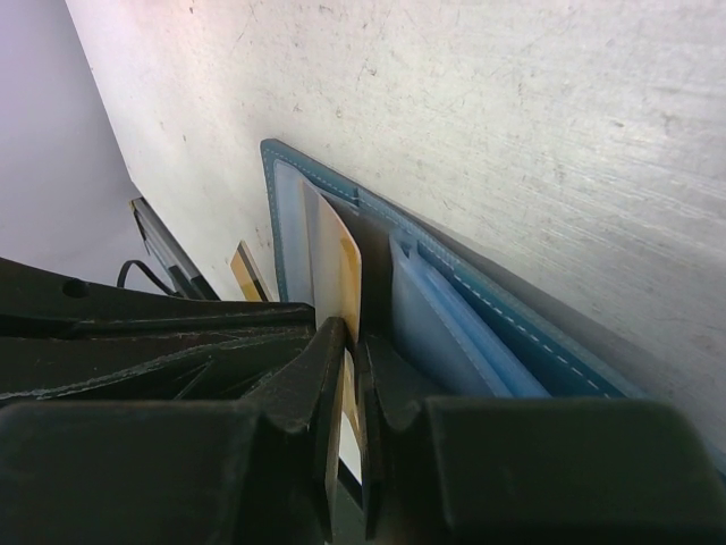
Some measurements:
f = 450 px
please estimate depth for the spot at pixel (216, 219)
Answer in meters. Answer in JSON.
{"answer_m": 0.280}
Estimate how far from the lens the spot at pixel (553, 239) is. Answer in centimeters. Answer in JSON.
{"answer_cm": 7.9}
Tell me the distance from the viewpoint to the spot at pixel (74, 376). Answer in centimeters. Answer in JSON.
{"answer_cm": 13.1}
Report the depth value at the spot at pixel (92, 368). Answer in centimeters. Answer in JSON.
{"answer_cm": 13.4}
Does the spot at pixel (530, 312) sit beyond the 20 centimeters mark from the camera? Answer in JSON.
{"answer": false}
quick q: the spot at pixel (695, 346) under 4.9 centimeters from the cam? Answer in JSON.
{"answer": false}
